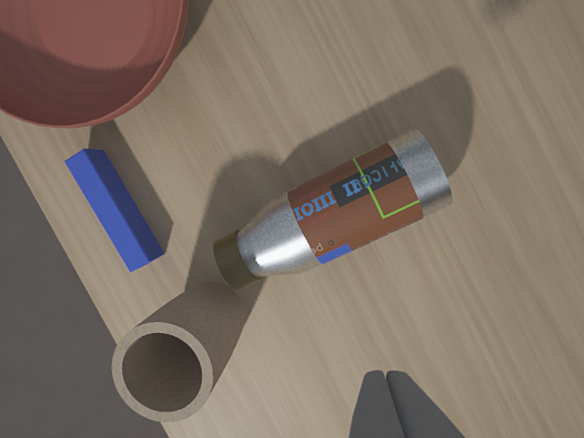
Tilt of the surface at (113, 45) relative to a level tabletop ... 0°
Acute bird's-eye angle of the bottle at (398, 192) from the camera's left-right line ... 27°
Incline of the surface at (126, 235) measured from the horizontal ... 1°
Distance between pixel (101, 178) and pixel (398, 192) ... 6.3 in
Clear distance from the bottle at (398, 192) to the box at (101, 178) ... 1.6 in
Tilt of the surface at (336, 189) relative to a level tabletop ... 33°
